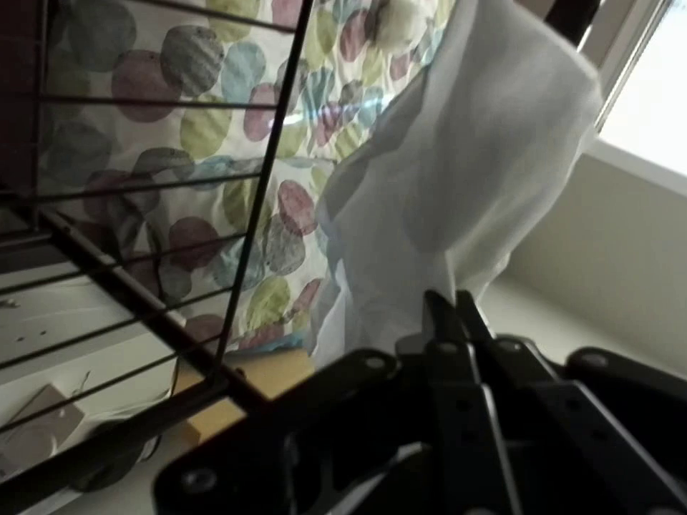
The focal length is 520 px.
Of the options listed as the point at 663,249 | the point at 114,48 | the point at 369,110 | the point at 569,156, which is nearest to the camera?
the point at 569,156

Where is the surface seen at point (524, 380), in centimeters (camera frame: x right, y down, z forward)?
(3.8, 2.6, 11.0)

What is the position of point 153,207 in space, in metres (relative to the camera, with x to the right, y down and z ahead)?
(-0.387, -0.103, 1.083)

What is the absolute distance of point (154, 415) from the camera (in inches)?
10.76

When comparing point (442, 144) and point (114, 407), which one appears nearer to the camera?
point (442, 144)

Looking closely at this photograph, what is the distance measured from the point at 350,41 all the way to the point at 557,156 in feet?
4.463

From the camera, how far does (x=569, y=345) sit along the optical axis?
266.9 cm

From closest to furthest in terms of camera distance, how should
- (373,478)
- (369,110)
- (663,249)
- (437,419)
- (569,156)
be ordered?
(437,419), (373,478), (569,156), (369,110), (663,249)

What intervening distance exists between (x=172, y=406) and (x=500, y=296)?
9.417ft

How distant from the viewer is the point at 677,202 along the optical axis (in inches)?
93.16

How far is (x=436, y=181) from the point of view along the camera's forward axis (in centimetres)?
16.1

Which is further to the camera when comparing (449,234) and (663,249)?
(663,249)

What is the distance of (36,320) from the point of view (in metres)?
0.852

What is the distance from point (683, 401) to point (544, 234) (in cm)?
308.8

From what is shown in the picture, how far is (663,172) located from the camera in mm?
2402

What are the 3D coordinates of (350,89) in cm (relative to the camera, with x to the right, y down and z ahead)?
(2.0, -47.5, 148.6)

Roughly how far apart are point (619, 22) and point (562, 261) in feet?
4.010

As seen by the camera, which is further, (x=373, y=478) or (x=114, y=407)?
(x=114, y=407)

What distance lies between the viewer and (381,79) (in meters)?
1.582

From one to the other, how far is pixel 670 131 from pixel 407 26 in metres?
1.556

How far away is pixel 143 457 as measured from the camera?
1.112m

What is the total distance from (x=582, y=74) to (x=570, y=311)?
118.89 inches

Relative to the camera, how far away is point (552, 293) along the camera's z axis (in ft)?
9.812
